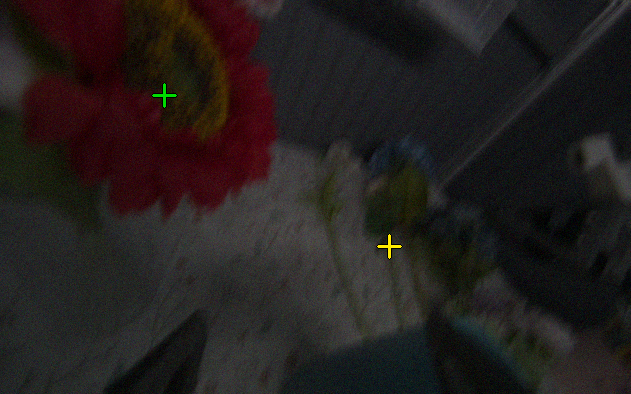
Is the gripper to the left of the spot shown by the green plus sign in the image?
No
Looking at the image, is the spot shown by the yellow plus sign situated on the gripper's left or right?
Right
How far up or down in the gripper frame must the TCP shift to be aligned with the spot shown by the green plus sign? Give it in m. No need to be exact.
Up: 0.08 metres
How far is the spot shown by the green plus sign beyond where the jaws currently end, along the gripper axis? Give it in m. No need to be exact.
Roughly 0.02 metres
